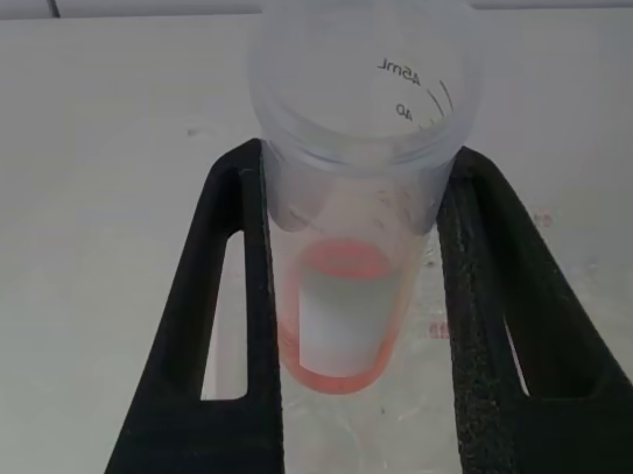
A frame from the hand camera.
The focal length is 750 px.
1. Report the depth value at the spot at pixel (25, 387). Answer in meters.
roughly 0.285 meters
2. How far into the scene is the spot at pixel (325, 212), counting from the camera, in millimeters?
roughly 112 millimeters
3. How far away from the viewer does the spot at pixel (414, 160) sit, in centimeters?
roughly 10.2 centimeters
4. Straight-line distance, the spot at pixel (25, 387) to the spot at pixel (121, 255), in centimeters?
roughly 6.5 centimeters
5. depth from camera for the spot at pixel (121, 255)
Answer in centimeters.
roughly 31.6 centimeters
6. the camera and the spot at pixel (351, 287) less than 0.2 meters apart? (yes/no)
yes
